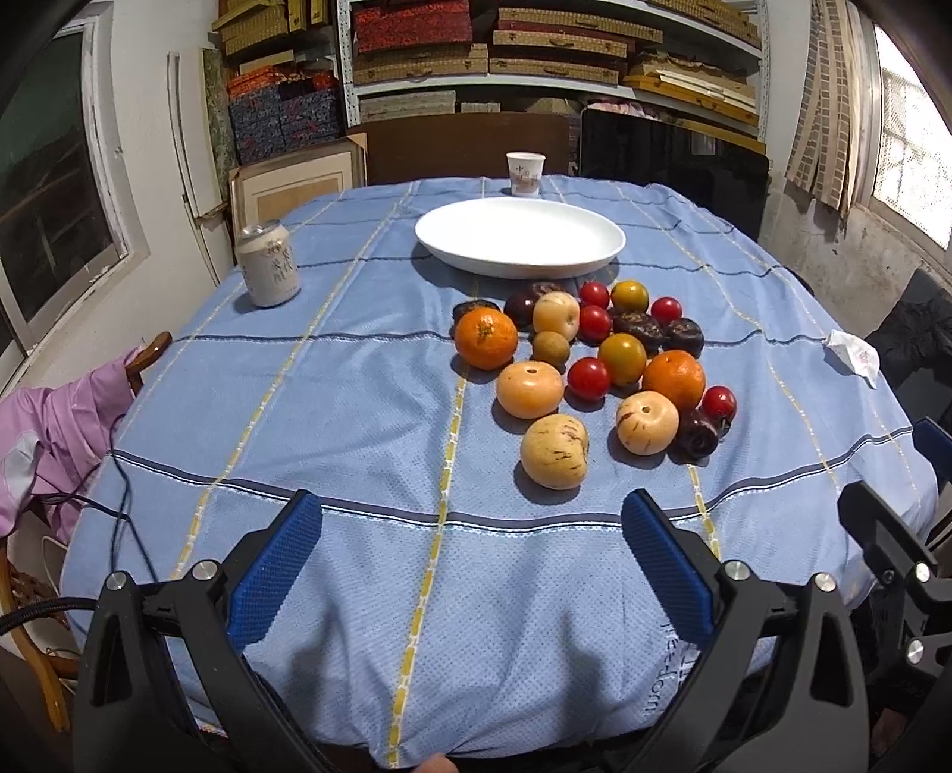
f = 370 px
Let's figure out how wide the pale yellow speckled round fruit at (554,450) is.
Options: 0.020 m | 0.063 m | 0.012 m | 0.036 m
0.036 m

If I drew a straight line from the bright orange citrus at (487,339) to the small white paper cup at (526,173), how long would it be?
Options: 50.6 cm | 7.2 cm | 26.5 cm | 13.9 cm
50.6 cm

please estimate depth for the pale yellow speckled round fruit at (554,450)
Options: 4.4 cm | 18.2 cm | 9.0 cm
18.2 cm

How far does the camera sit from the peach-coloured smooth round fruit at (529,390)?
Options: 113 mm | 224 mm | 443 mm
224 mm

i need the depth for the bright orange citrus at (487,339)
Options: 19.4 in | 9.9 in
9.9 in

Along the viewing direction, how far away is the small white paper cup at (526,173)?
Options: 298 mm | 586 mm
586 mm

